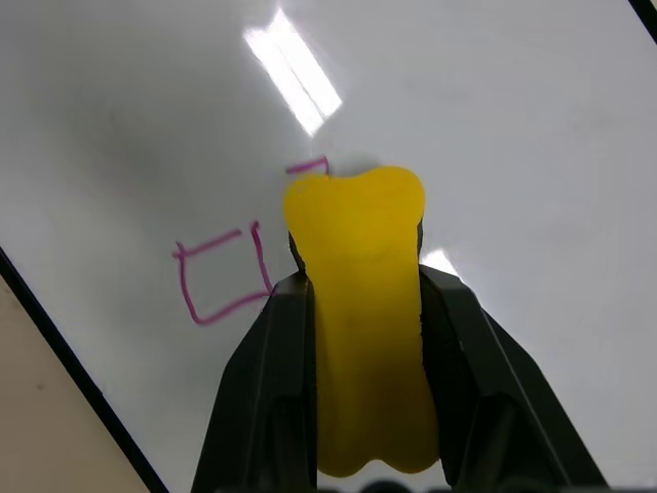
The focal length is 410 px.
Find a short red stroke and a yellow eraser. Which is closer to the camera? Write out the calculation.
Short red stroke: at (306, 165), depth ≈ 11.5 cm
Yellow eraser: at (359, 309), depth ≈ 8.3 cm
Comparison: 8.3 < 11.5
Closer: yellow eraser
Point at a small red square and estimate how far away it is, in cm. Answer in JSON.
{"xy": [221, 275], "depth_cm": 11.7}
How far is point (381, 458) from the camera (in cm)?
7.9
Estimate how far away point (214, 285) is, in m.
0.117
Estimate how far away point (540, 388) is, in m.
0.063
